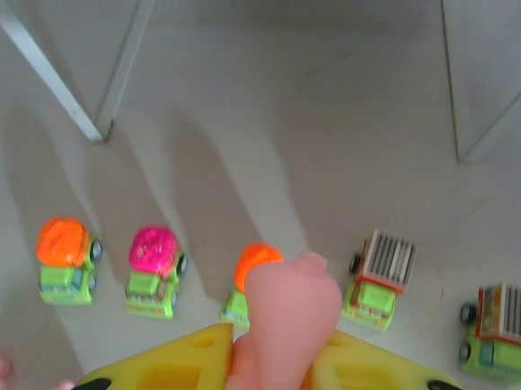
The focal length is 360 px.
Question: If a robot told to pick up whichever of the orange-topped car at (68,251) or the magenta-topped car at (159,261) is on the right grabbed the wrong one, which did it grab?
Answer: the orange-topped car

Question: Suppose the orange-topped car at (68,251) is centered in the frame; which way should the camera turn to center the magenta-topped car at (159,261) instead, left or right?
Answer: right

